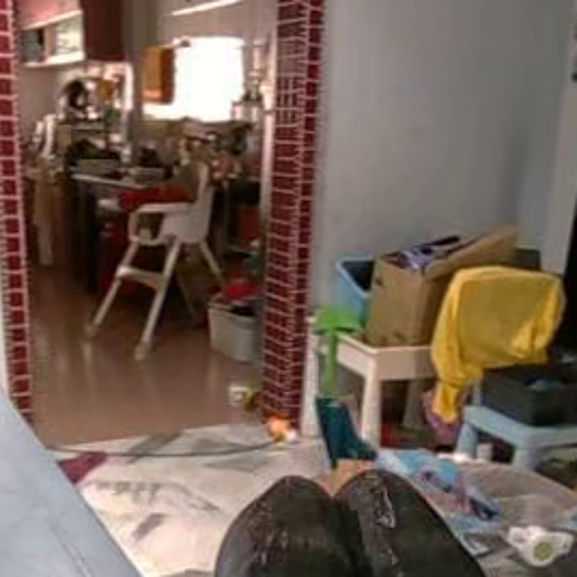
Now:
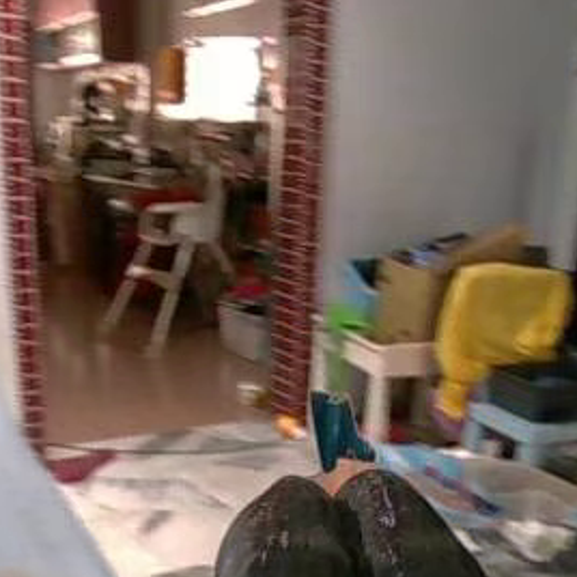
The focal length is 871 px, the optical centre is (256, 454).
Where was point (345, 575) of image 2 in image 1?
on the gripper
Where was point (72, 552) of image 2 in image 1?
[106, 569]
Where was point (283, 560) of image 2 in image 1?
on the gripper
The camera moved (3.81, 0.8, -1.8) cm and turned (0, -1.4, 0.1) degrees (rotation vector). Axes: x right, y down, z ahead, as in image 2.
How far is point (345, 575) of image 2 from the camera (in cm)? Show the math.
Match in image 1: it moves with the camera, so can't triangulate
Estimated depth ≈ 7.5 cm
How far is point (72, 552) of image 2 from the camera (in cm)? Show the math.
Match in image 1: (106, 569)
Lens distortion: small
Without the rotation = (106, 569) rotated by (0, 1.4, -0.1) degrees = (128, 569)
Parallax in x = 128 − 72 = 56 px
Pixels from centre = 128 − 256 = -128 px
Depth = (focal length × move right − pixels from centre × move ahead) ÷ parallax = (871 × 3.81 − (-128) × (-1.8)) ÷ 56 = (3318.51 − 230.4) ÷ 56 = 3088.11 ÷ 56 = 55.1 cm
